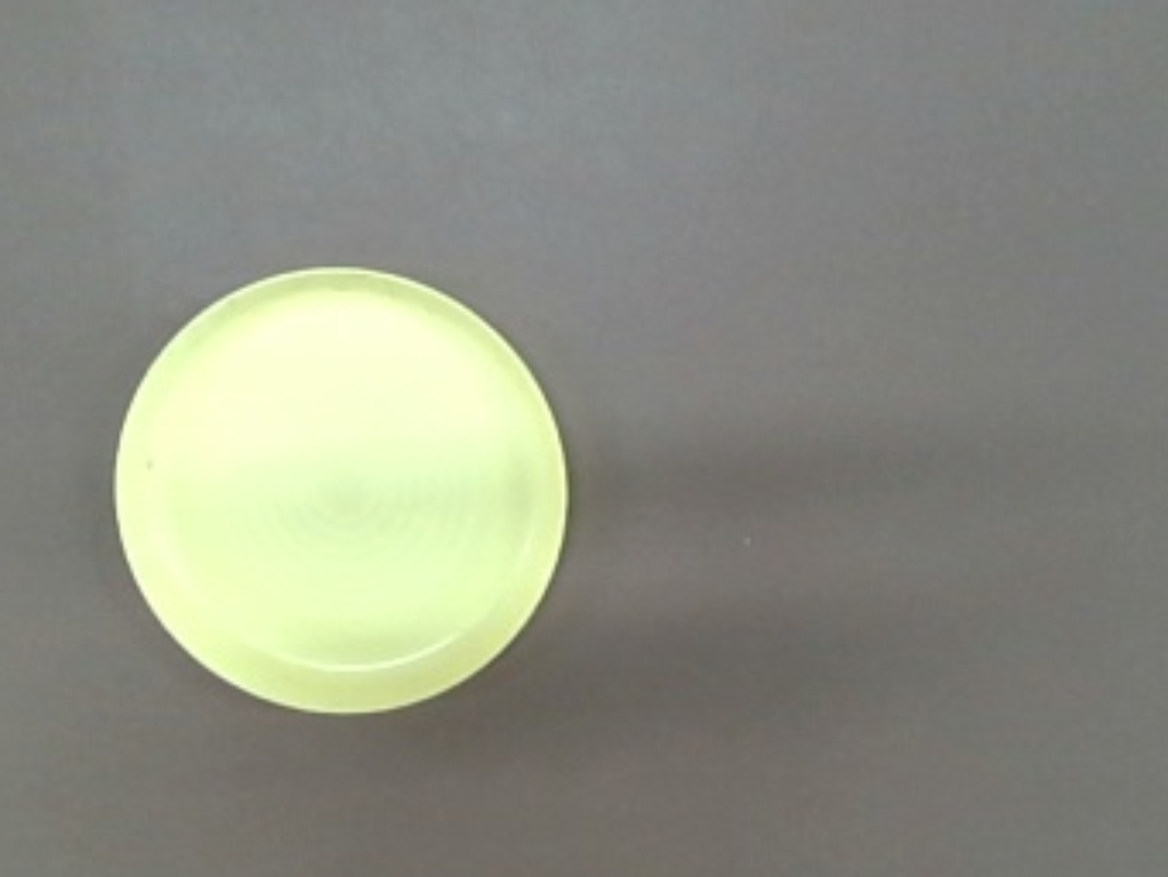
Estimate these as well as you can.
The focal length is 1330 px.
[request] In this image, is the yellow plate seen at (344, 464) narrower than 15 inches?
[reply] yes
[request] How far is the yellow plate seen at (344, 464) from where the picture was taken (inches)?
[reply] 21.8 inches
